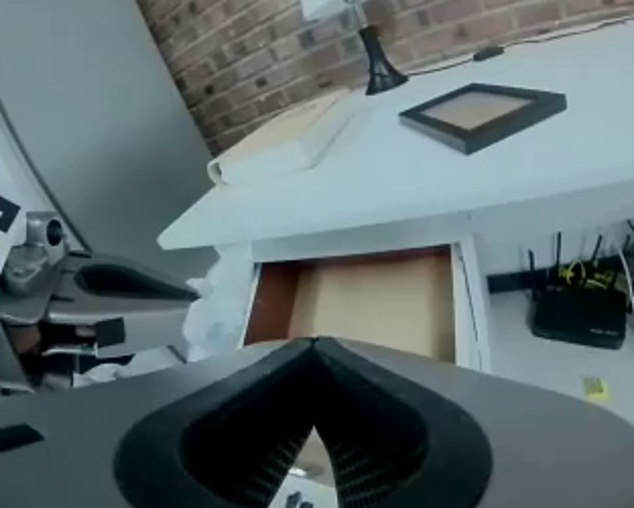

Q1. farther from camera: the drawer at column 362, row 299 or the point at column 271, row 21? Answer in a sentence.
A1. The point at column 271, row 21 is further away.

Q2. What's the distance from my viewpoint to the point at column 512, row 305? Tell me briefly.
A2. About 87.6 cm.

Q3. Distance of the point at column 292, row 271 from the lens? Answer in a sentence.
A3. I'd say 53.0 cm.

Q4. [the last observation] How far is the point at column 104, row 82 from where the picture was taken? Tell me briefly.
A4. Maybe 59.0 cm.

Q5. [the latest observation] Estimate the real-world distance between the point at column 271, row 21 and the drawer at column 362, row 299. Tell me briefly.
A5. Just about 71.3 cm.

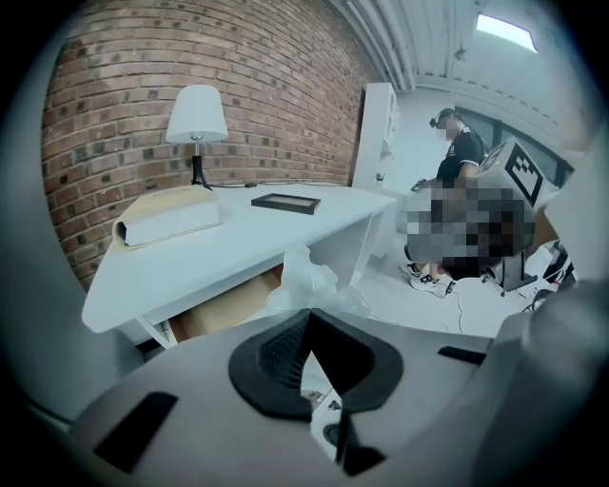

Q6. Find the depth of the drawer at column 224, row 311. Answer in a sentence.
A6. The depth is 29.9 cm.

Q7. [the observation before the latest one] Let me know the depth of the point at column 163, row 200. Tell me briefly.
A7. 76.2 cm, roughly.

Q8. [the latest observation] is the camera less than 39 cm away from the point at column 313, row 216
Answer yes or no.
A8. Yes.

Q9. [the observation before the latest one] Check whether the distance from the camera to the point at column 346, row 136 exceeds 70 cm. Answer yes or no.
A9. No.

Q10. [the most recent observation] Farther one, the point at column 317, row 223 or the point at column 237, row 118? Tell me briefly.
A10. Farther: the point at column 237, row 118

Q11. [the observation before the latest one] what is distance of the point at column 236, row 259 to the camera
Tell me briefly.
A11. Approximately 21.0 cm.

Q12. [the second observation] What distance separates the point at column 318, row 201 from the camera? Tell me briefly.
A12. Depth: 37.2 cm.

